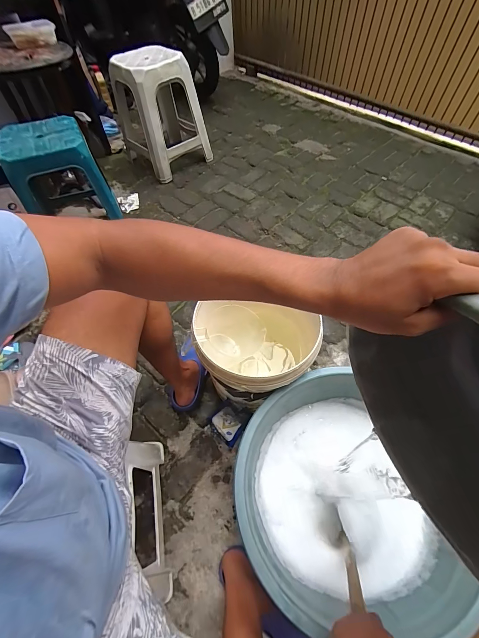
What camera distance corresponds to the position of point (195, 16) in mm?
1659

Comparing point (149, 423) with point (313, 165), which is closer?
point (149, 423)

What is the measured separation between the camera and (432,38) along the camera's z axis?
5.425 ft

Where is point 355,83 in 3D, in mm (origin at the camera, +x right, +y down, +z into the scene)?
(803, -1632, 2018)

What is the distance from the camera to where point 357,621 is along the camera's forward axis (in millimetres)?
408

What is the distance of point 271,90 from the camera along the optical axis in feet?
7.40

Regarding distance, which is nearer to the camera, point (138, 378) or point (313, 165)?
point (138, 378)

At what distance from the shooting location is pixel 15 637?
0.21 meters

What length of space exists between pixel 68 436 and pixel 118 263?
31.4 cm

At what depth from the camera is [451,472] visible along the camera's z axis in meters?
0.40

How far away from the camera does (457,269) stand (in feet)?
0.67

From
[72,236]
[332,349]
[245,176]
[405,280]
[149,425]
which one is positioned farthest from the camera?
[245,176]

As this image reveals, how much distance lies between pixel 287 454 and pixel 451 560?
1.190 feet

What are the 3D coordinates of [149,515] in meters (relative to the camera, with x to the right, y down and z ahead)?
(-0.242, 0.531, 0.788)

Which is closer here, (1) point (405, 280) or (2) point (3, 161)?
(1) point (405, 280)

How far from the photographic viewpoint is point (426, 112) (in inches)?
72.93

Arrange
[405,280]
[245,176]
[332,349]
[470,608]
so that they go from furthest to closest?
[245,176] > [332,349] > [470,608] > [405,280]

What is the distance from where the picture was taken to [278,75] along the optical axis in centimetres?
226.4

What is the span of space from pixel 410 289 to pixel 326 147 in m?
1.85

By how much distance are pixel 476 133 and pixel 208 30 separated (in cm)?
173.1

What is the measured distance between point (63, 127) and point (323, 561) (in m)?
1.50

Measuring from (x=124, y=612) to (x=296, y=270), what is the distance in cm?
48.8

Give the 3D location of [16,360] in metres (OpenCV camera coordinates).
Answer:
(-0.773, 0.144, 1.008)
